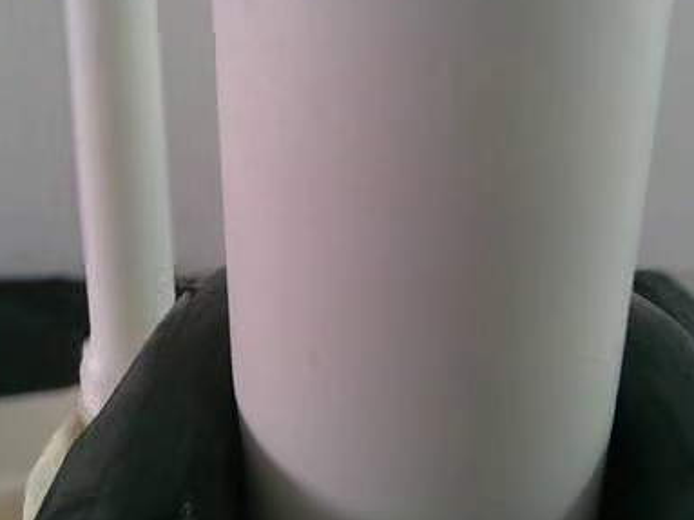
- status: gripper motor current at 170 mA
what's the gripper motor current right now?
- the gripper motor current is 170 mA.
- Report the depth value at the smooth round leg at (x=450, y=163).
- ~2.1 in.
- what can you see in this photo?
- there's a wide pale cylinder, a thinner white post on the left, some dark rounded shapes near the bottom and a plain grey background.
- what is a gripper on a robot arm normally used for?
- it's normally used for grabbing and holding things.
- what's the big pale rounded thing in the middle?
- it looks like a smooth, pale cylinder, maybe a pipe or a post.
